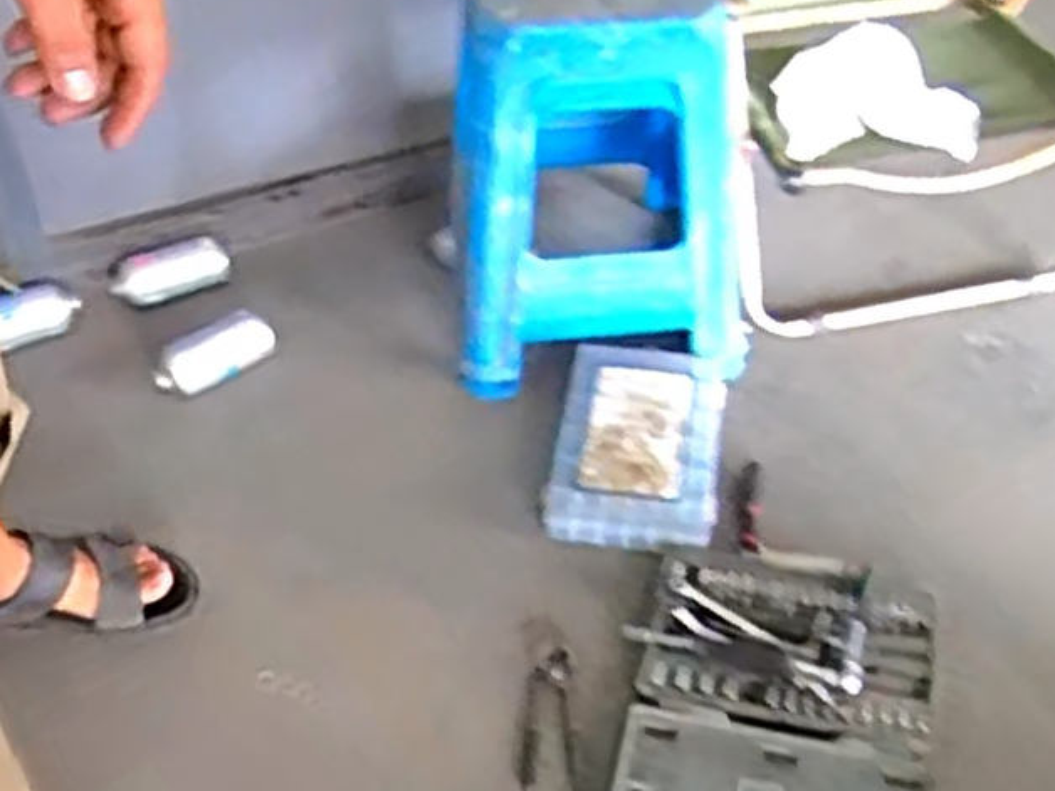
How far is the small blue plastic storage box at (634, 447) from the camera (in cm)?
140.3
